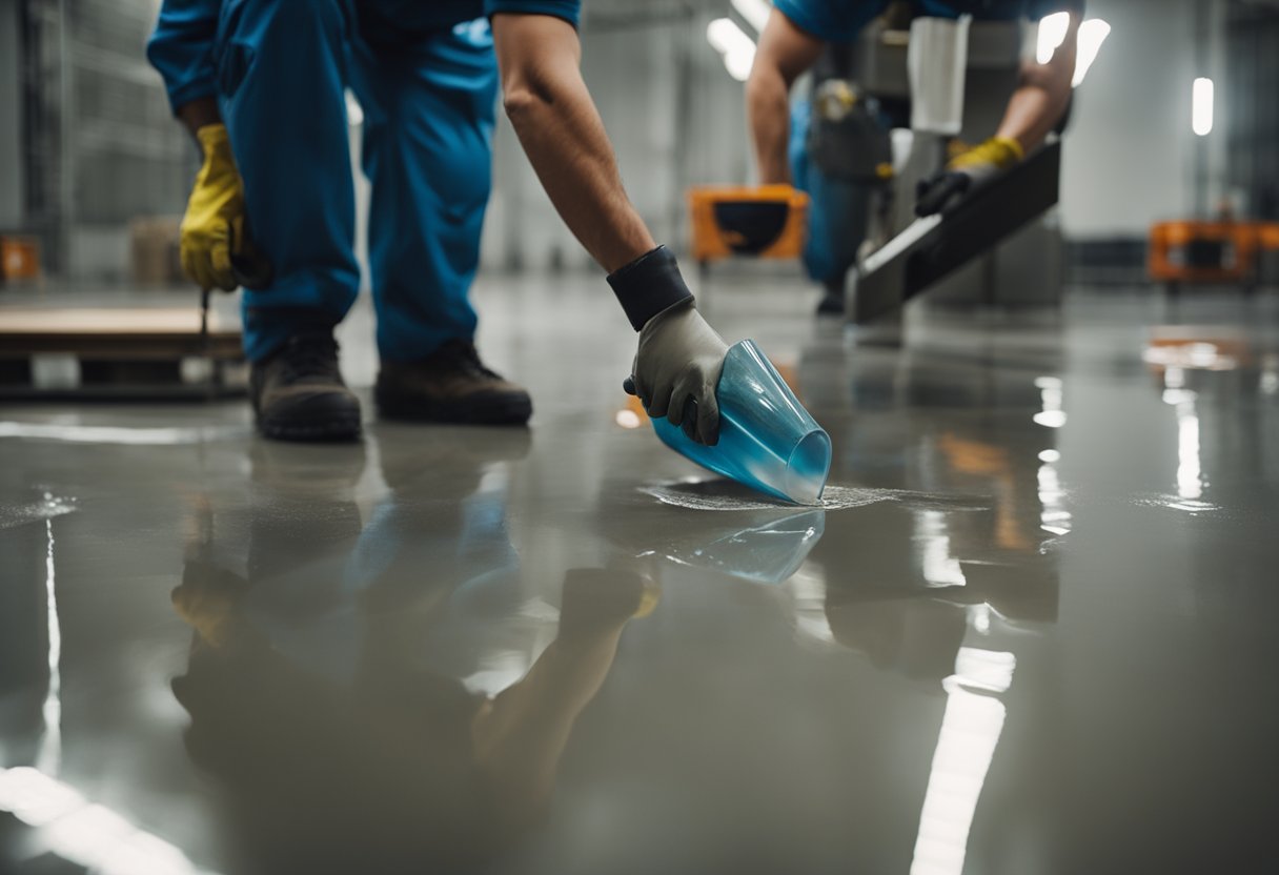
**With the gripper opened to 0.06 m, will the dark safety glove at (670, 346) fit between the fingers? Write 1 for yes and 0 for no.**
0

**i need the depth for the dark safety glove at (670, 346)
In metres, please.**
1.98 m

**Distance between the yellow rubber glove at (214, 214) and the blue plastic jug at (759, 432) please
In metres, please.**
0.97 m

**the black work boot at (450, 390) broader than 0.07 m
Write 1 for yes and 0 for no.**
1

